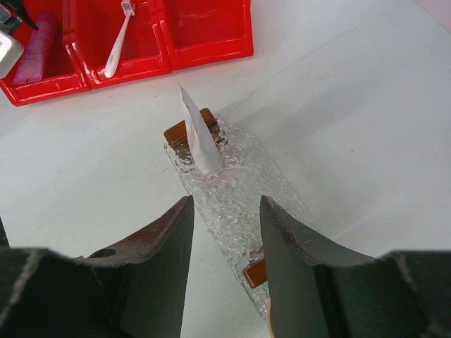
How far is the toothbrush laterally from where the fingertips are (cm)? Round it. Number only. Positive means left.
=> +16
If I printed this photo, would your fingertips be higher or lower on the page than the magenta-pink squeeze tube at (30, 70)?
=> lower
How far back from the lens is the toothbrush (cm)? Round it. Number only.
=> 39
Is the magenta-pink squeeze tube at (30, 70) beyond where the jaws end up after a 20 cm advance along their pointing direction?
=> yes
